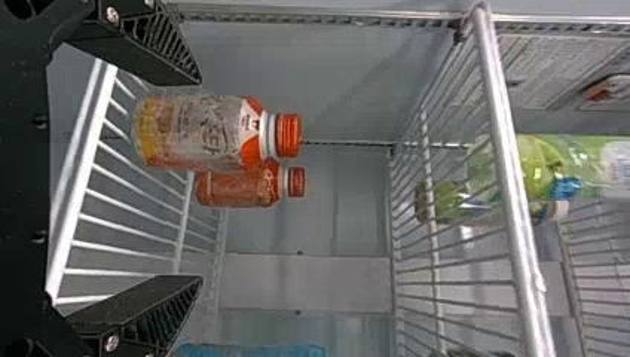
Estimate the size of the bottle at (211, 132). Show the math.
Physical span: about 13.0 cm
Opposite edges: (132, 127), (300, 139)
Span in pixels = sqrt((300 - 132)^2 + (139 - 127)^2) = 168 px
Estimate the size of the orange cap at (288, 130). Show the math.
Physical span: about 3.5 cm
Opposite edges: (288, 115), (288, 156)
Span in pixels = 156 - 115 = 41 px
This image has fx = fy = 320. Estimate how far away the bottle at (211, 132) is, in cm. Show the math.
Depth = focal length * physical span / span in pixels = 320 * 13.0 / 168 = 24.8 cm
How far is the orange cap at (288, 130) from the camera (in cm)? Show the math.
Depth = focal length * physical span / span in pixels = 320 * 3.5 / 41 = 27.3 cm
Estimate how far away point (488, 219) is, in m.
0.392
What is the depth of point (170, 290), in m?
0.162
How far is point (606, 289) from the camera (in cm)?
44.7
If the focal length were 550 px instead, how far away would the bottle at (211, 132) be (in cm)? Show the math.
Depth = focal length * physical span / span in pixels = 550 * 13.0 / 168 = 42.6 cm
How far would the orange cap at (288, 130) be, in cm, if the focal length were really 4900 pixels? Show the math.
Depth = focal length * physical span / span in pixels = 4900 * 3.5 / 41 = 418.3 cm
